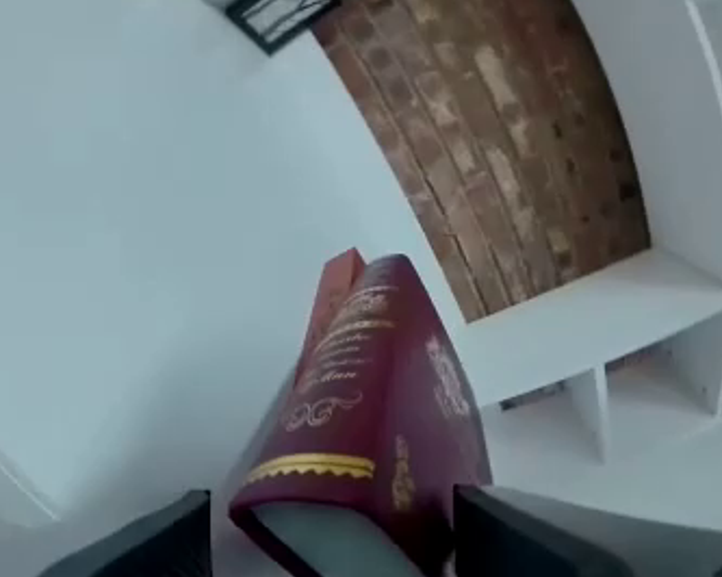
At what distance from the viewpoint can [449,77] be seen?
0.57 meters

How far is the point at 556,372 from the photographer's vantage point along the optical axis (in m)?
0.44

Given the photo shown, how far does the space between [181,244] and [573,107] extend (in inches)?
28.20

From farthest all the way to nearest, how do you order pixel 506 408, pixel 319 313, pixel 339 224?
pixel 506 408
pixel 339 224
pixel 319 313

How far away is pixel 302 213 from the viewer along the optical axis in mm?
336

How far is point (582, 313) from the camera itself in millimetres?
515

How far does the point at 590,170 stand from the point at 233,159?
671 mm

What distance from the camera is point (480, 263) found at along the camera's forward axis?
0.70 metres

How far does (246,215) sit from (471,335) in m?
0.52

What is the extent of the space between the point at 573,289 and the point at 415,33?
559 millimetres

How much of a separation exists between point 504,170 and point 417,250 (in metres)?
0.24

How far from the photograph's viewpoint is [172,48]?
0.23m

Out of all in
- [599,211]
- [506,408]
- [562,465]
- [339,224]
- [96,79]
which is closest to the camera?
[96,79]

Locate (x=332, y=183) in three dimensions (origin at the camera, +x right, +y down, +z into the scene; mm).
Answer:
(-42, -162, 499)

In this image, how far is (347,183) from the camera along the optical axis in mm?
574

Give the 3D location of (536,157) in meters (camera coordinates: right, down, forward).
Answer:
(0.342, -0.262, 0.600)

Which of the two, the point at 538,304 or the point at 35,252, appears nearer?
the point at 35,252

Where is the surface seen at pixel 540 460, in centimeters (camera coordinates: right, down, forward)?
(37.9, 34.4, 58.0)

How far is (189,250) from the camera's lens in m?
0.17

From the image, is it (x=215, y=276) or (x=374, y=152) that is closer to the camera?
(x=215, y=276)

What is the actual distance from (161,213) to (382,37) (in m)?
0.60

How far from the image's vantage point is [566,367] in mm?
434

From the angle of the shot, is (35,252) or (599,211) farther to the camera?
(599,211)
